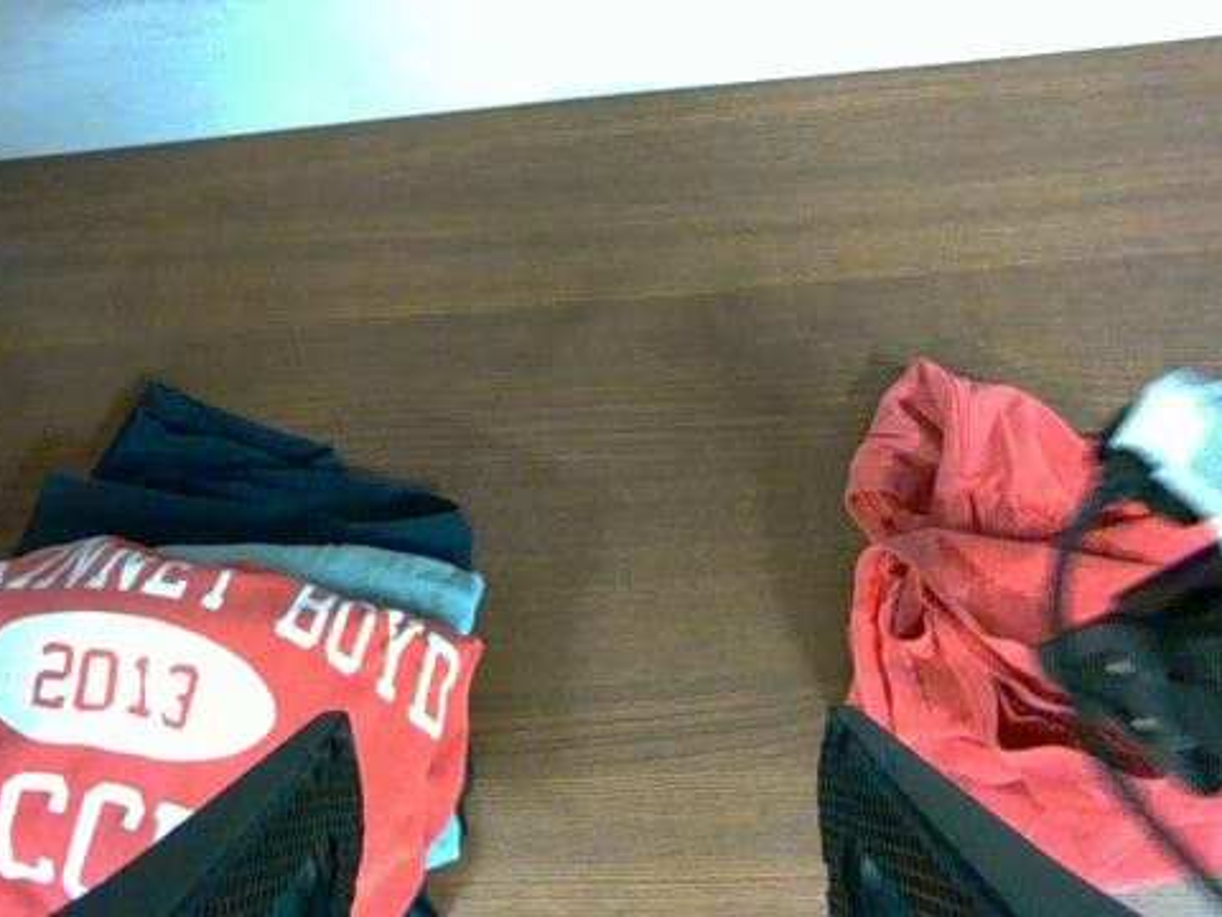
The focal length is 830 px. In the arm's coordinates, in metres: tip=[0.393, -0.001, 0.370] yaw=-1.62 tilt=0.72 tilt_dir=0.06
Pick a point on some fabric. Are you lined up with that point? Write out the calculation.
Fabric: at (138, 666)
Going straight down, the gripper lands at: (654, 698)
Offset right in the image: about -0.223 m
Offset up in the image: about 0.012 m
Image right, in the arm's axes = (cos(yaw), sin(yaw)) = (cos(-1.62), sin(-1.62)) = (-0.049, -0.999)
Image up, in the arm's axes = (-sin(yaw), cos(yaw)) = (0.999, -0.049)
Move = offset right * image right + offset up * image up = -0.223 * (-0.049, -0.999) + 0.012 * (0.999, -0.049) = (0.023, 0.222) m
Target = tip + move = (0.393, -0.001) + (0.023, 0.222) = (0.416, 0.221) m
Distance to move = sqrt(0.023^2 + 0.222^2) = 0.223 m
Lined up (within 0.02 m)? 0.223 >= 0.02, so no
